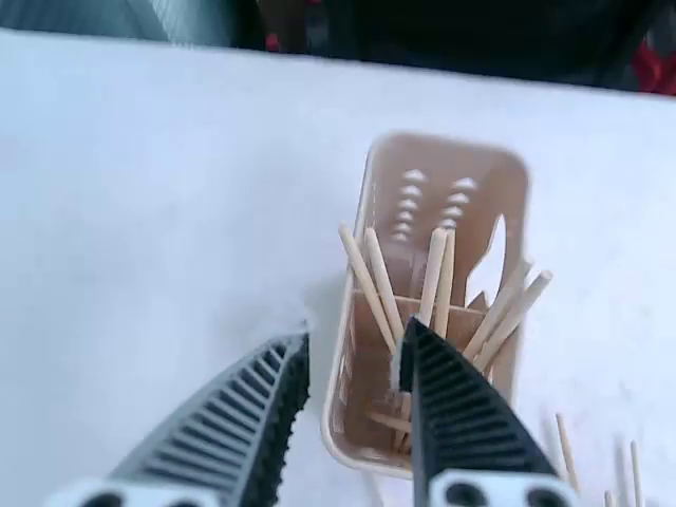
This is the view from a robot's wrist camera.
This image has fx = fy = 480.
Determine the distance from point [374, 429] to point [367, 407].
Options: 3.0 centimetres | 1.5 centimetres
1.5 centimetres
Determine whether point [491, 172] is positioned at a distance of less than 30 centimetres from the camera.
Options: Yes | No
Yes
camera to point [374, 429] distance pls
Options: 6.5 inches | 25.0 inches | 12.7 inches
12.7 inches
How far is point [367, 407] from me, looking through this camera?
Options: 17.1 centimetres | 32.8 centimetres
32.8 centimetres
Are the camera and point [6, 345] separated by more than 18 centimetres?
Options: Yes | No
Yes
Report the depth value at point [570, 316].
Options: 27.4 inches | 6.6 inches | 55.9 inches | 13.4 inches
13.4 inches
